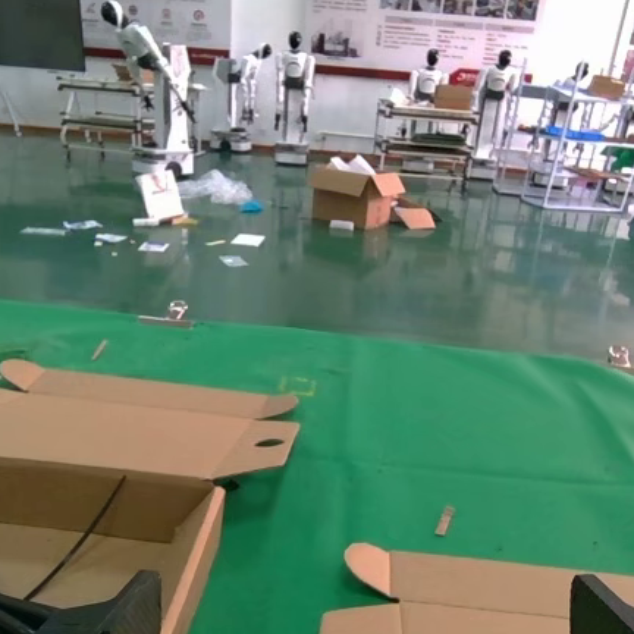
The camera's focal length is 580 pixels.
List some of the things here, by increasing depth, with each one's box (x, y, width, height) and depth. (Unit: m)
- open cardboard box: [310, 166, 95, 64]; 3.966 m
- clear plastic bag: [178, 170, 74, 35]; 4.611 m
- white humanoid robot: [101, 0, 94, 176]; 4.954 m
- white humanoid robot: [473, 50, 44, 114]; 5.418 m
- white humanoid robot: [408, 48, 40, 58]; 5.544 m
- white humanoid robot: [274, 31, 42, 135]; 5.655 m
- white humanoid robot: [210, 44, 62, 109]; 5.829 m

